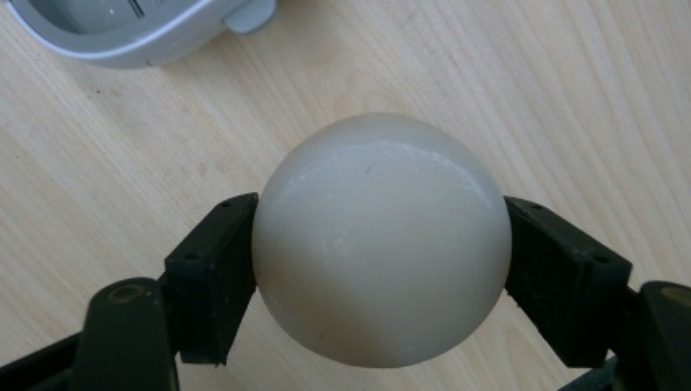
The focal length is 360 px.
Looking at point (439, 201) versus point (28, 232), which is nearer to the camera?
point (439, 201)

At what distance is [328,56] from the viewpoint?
0.553ft

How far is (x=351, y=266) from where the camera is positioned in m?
0.080

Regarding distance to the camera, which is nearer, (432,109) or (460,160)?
(460,160)

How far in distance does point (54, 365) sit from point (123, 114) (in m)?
0.140

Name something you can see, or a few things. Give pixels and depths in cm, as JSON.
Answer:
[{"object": "white ball", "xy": [380, 245], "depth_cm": 7.9}]

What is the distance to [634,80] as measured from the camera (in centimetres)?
18.2

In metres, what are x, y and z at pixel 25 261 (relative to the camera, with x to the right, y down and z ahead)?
(-0.163, 0.034, 0.179)

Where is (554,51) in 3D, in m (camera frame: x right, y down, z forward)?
(0.105, -0.072, 0.176)

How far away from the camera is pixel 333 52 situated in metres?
0.168

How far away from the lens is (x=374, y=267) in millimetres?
80

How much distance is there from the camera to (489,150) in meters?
0.185

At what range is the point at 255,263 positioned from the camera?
0.086 m

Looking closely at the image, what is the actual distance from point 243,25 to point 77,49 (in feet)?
0.167

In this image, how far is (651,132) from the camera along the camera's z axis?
189 mm

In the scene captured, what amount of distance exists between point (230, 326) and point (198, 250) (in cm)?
1.9

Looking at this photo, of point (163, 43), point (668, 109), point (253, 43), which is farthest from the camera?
point (668, 109)

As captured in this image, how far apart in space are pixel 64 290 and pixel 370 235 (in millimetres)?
191
